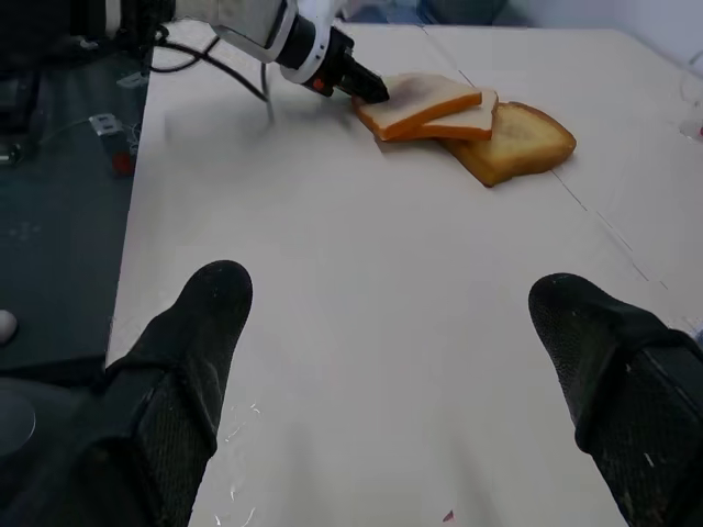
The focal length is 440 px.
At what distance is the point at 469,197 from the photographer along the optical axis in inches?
15.32

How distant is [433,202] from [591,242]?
0.138 meters

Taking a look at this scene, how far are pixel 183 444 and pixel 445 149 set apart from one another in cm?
41.8

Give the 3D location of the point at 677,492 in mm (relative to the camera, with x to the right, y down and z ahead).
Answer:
(47, 32, 60)

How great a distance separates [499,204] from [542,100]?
250 millimetres

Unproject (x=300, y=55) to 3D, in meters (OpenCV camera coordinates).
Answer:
(-0.042, -0.199, 0.407)

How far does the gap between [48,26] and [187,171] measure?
0.133 m

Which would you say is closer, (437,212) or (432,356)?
(432,356)

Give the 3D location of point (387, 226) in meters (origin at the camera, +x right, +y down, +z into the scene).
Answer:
(0.034, -0.031, 0.348)

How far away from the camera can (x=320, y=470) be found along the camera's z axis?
216mm

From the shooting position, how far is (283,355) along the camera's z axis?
0.847 feet

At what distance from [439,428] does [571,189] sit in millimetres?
295

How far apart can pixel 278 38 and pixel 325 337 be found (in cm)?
27.8

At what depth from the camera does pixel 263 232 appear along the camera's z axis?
1.080 feet

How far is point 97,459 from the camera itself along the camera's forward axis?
0.055m

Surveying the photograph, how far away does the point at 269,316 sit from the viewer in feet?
0.907

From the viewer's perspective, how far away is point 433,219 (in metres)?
0.361

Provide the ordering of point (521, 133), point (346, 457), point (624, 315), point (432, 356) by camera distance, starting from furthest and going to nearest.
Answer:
point (521, 133), point (432, 356), point (346, 457), point (624, 315)

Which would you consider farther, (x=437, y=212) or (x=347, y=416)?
(x=437, y=212)

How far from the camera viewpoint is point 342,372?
25.4 cm

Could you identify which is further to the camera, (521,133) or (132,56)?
(521,133)

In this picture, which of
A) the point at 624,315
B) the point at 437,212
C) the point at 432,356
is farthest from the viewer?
the point at 437,212

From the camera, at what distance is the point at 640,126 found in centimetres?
52.6
